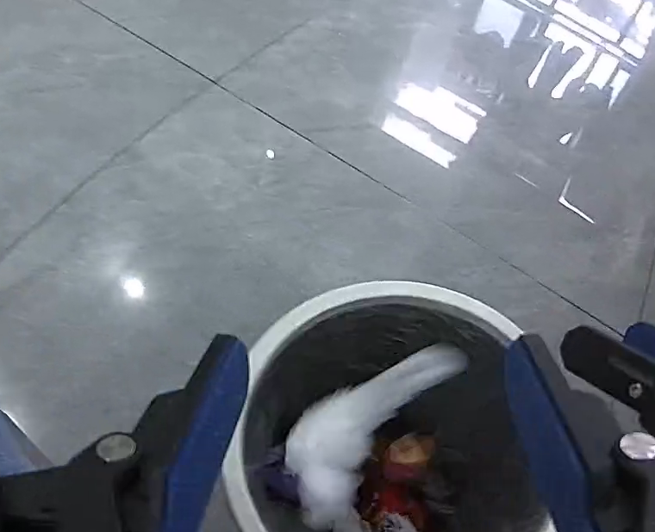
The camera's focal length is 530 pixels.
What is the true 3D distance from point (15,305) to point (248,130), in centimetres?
44.0
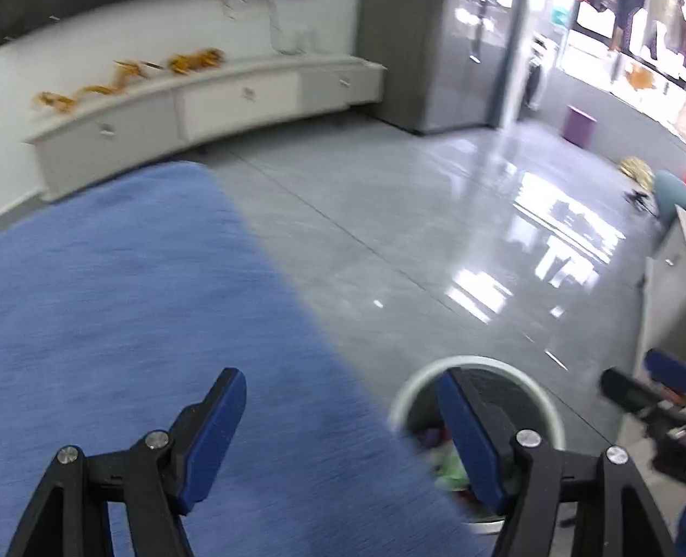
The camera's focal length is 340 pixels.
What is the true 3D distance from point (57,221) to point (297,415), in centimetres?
32.7
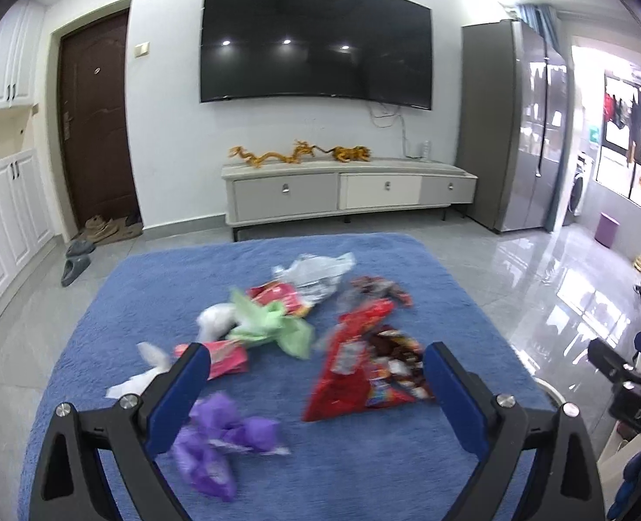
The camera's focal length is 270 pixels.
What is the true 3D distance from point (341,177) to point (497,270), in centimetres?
105.3
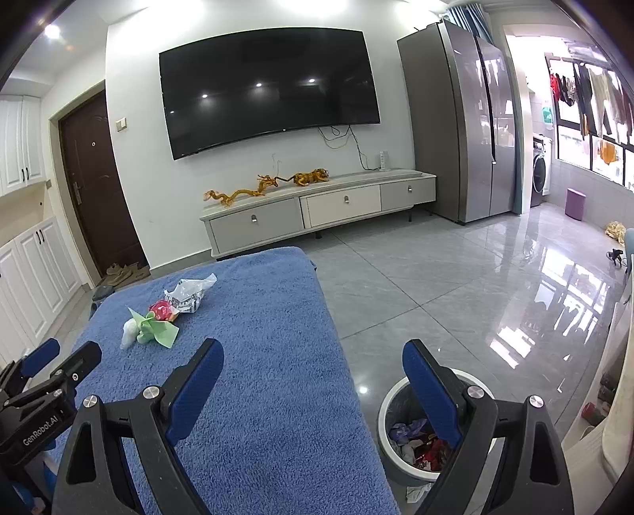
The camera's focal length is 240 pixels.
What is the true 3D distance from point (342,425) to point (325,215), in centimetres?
151.3
